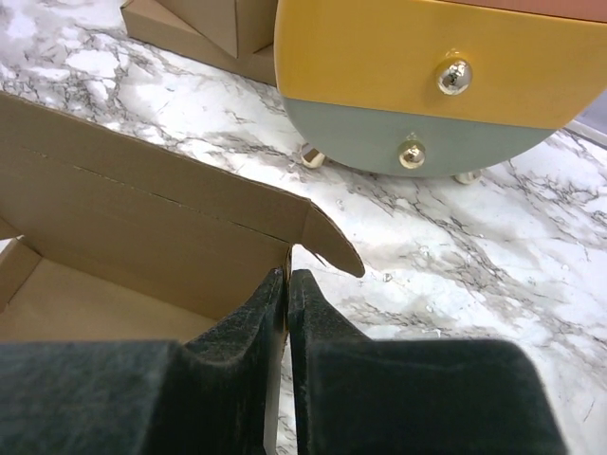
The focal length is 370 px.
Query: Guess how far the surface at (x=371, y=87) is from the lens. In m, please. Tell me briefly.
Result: I'd estimate 0.255 meters.
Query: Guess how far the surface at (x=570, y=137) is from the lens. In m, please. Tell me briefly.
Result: I'd estimate 0.421 meters.
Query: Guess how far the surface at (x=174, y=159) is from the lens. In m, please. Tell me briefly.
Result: I'd estimate 0.142 meters.
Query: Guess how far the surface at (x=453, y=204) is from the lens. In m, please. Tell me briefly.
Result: I'd estimate 0.357 meters.
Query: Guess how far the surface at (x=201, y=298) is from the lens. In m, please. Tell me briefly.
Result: I'd estimate 0.242 meters.
